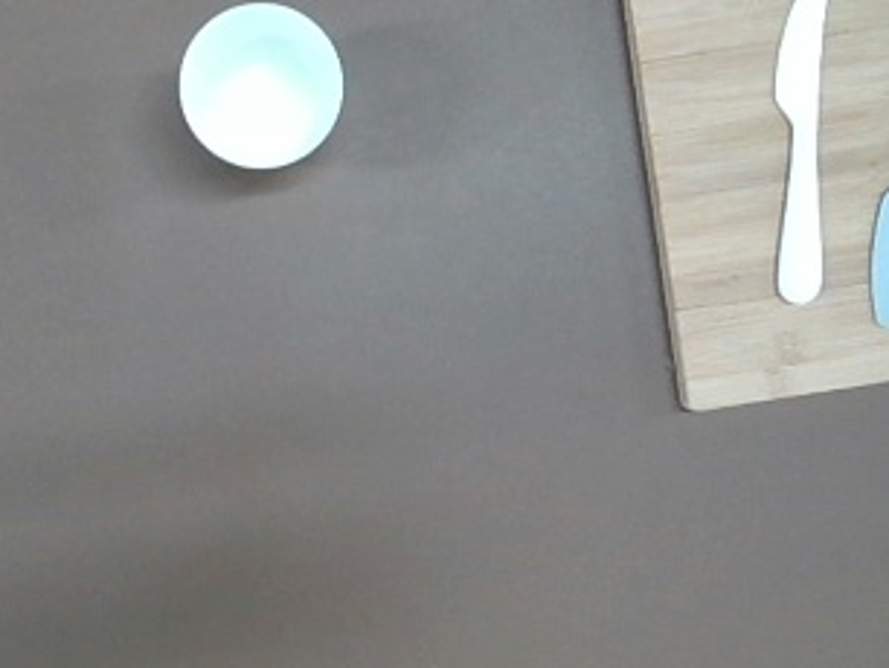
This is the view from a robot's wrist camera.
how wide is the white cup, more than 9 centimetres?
No.
